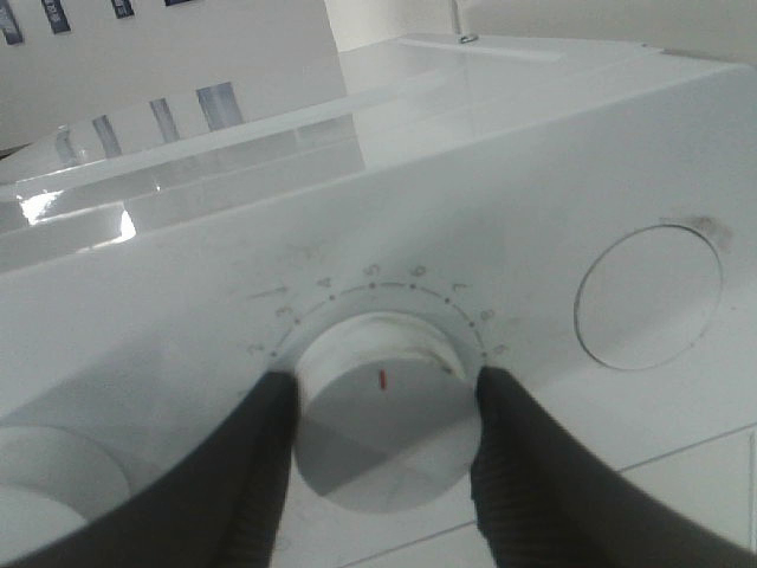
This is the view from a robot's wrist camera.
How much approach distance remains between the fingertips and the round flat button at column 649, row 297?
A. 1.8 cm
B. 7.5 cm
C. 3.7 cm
A
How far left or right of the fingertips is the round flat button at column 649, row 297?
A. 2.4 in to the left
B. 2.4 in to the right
B
